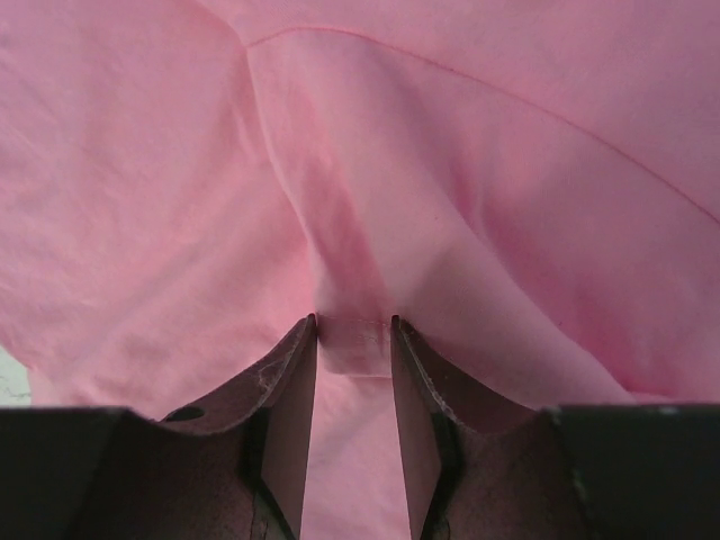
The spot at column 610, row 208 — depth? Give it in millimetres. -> 135 millimetres
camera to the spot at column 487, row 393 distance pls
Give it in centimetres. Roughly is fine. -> 9 centimetres
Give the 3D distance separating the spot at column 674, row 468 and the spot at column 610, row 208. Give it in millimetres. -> 121 millimetres
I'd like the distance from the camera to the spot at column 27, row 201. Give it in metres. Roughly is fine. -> 0.19 metres
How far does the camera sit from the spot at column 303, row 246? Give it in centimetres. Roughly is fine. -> 16 centimetres
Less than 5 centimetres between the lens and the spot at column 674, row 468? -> Yep
